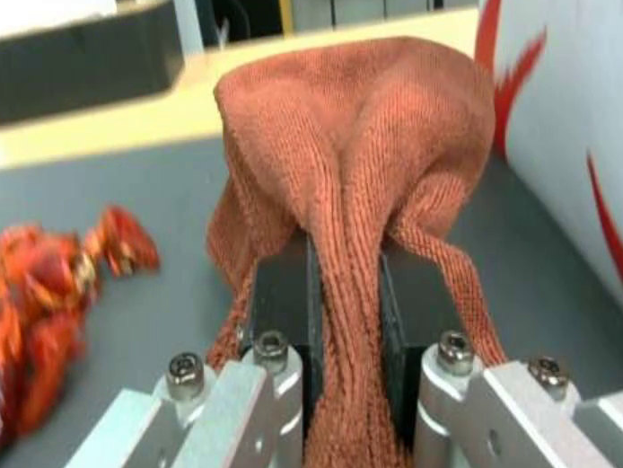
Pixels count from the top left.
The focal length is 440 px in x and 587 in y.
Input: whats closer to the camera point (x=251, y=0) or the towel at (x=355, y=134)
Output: The towel at (x=355, y=134)
